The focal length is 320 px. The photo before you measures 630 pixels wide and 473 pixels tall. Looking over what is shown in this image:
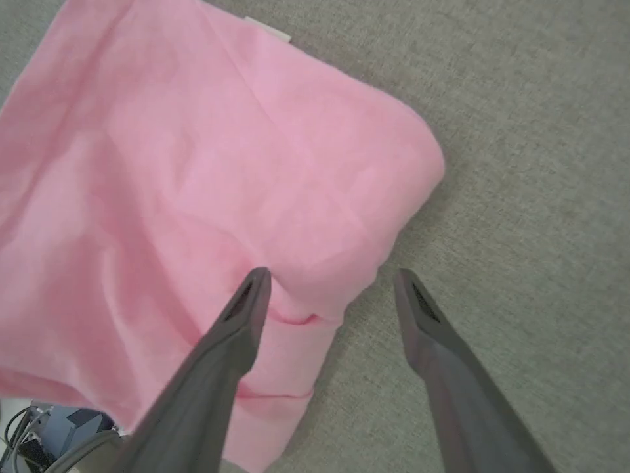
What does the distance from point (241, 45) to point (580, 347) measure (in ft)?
0.634

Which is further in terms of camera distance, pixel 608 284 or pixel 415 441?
pixel 415 441

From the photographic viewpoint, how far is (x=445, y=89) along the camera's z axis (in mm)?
137

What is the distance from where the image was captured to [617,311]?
0.383ft

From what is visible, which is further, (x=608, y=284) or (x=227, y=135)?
(x=227, y=135)

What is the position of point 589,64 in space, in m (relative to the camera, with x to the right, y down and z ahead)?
(0.114, -0.071, 0.123)

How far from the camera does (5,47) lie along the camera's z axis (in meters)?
0.221

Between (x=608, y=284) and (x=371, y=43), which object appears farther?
(x=371, y=43)

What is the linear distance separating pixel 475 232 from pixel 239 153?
0.363 ft

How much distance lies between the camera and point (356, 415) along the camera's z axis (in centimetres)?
15.0

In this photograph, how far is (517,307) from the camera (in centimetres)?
12.7

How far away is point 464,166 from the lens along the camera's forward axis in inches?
5.28

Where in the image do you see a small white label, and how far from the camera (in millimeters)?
[269, 29], 160 millimeters

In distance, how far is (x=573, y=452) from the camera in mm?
122

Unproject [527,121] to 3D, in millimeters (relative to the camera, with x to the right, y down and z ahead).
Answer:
(88, -48, 128)

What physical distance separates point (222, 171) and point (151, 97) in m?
0.060

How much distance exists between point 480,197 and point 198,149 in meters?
0.131

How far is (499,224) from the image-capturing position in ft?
0.426
